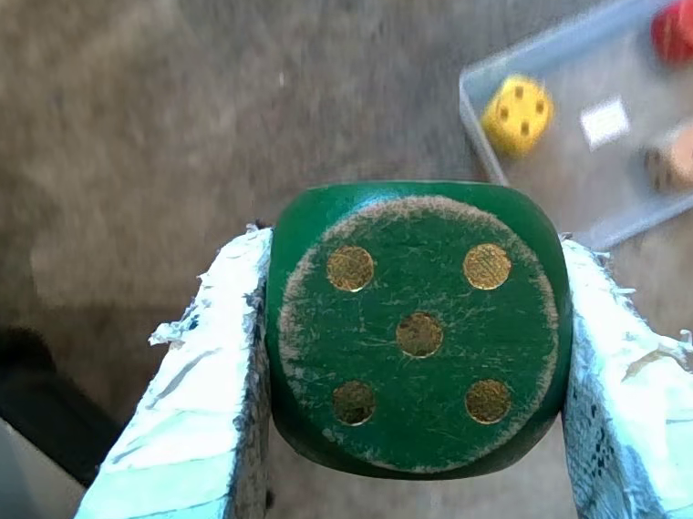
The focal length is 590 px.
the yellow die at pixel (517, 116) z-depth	20 in.
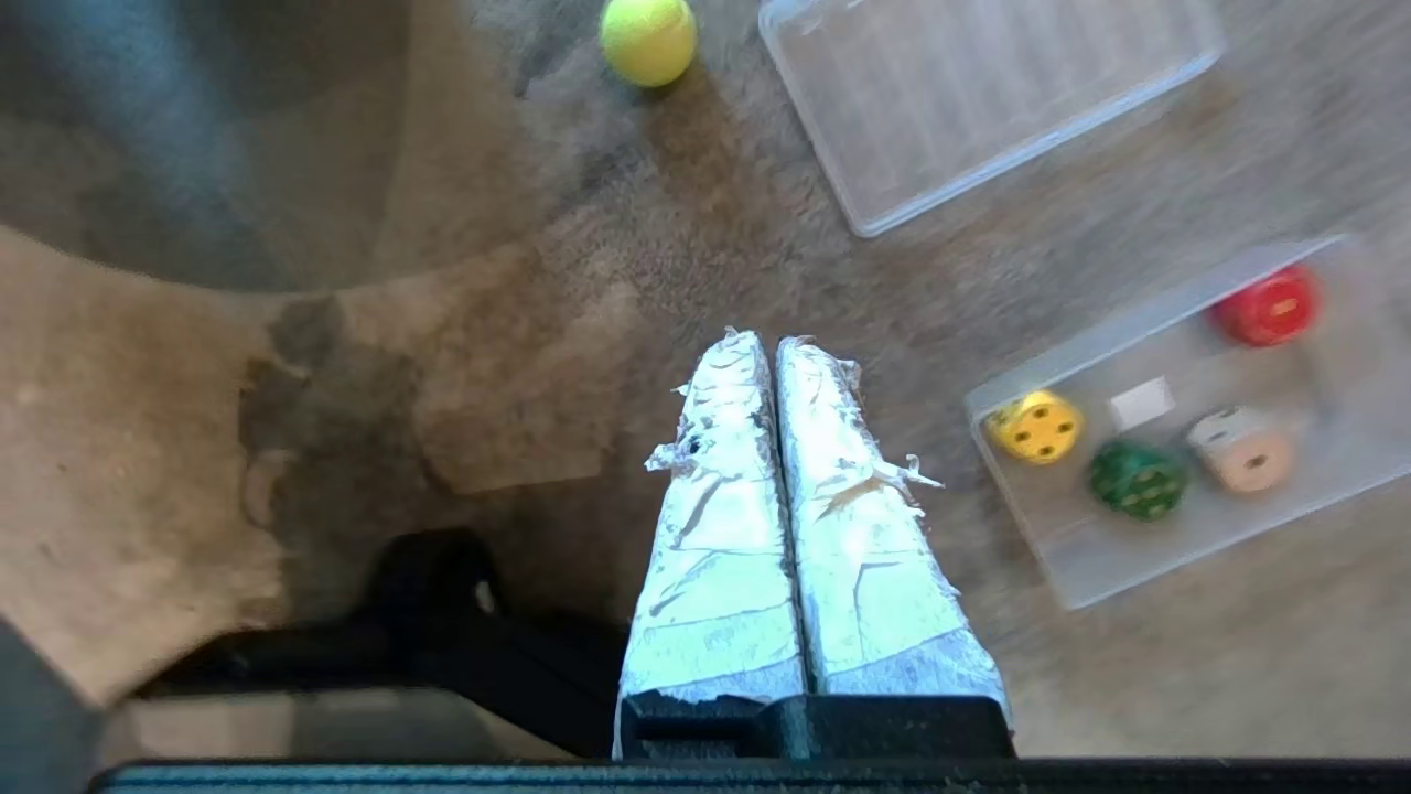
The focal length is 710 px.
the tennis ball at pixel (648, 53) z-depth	20 in.
